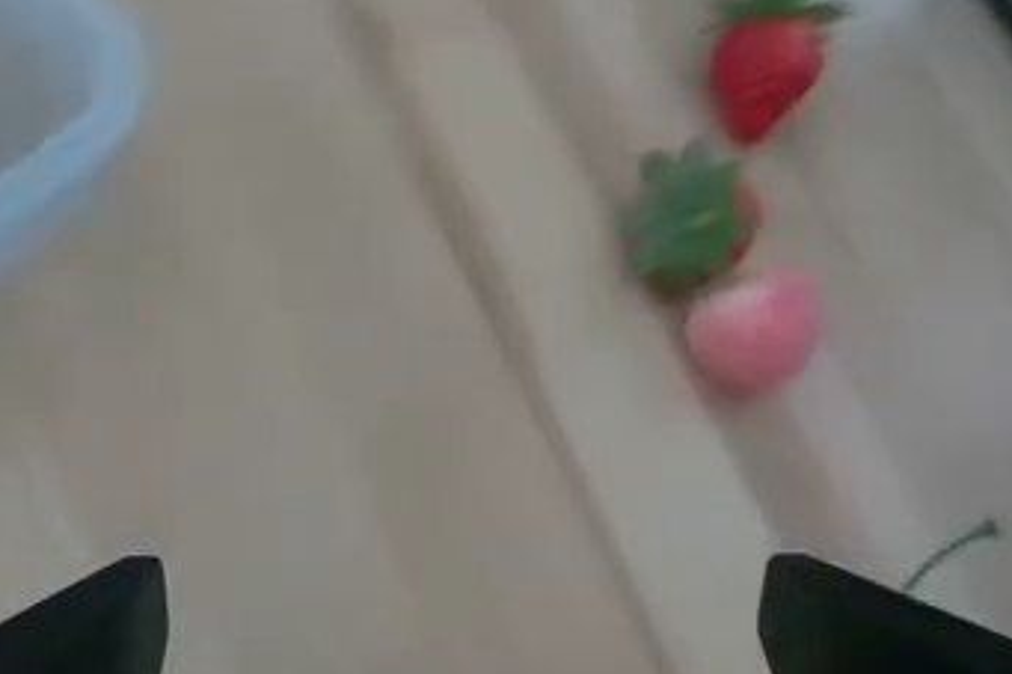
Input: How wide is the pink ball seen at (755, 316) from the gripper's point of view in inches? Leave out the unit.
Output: 1.3
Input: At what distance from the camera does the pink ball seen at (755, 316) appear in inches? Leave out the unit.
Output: 9.7
